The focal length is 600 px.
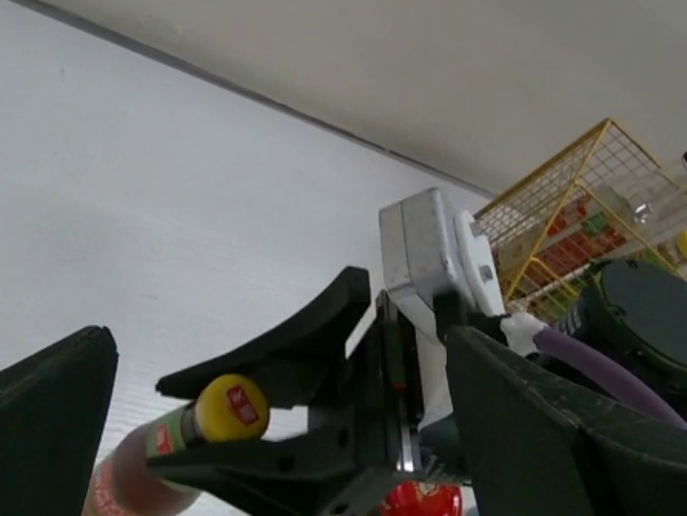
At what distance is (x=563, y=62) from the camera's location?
0.72 metres

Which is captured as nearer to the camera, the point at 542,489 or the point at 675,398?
the point at 542,489

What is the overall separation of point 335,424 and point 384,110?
568 millimetres

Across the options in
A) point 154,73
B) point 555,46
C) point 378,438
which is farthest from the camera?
point 555,46

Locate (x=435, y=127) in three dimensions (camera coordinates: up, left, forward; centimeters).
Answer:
(16.5, -11.5, 77.6)

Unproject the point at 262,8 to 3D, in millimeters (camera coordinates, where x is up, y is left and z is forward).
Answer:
(251, 82, 607)

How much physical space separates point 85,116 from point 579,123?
0.61 metres

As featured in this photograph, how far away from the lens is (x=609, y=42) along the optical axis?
70.0cm

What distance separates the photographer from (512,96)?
750mm

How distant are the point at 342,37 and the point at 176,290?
333 mm

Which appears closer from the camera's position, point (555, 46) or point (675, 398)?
point (675, 398)

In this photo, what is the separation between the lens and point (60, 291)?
0.43 meters

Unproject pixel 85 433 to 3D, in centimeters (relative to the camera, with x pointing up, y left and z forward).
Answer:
(-3.7, 5.5, 12.4)

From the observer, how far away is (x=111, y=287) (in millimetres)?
460

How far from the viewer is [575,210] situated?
0.60 metres

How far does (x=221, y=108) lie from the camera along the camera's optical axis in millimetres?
634

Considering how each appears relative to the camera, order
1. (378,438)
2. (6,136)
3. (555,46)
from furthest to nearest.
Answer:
1. (555,46)
2. (6,136)
3. (378,438)

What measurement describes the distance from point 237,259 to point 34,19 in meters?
0.29

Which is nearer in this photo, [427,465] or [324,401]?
[427,465]

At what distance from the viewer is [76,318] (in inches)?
16.97

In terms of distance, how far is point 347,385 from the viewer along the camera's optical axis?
0.27 meters

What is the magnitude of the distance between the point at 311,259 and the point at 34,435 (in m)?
0.51

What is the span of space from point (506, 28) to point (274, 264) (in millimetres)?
362
